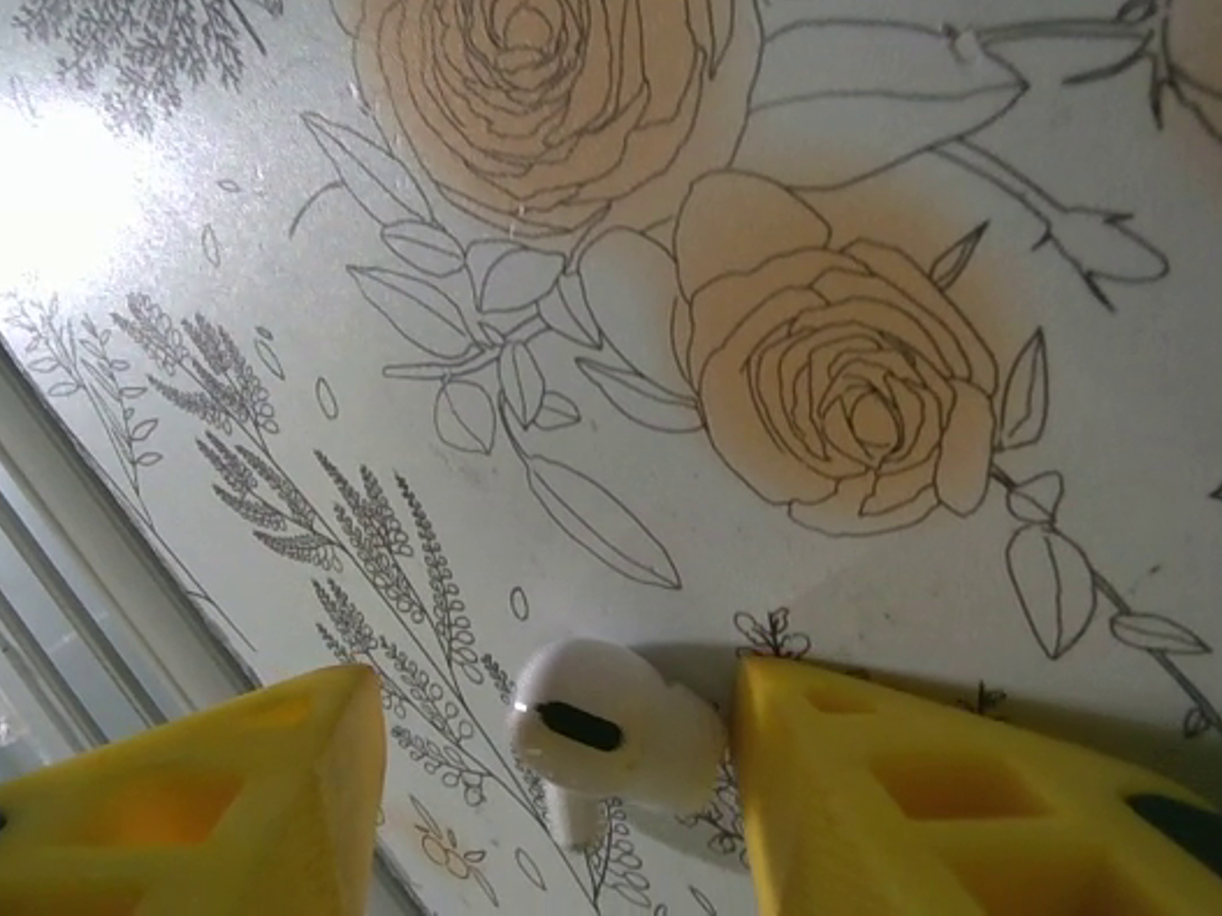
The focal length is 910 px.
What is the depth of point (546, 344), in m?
0.092
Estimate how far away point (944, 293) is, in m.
0.070
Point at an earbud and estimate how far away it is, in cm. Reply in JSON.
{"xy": [604, 729], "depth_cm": 8.8}
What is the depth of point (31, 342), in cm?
15.0
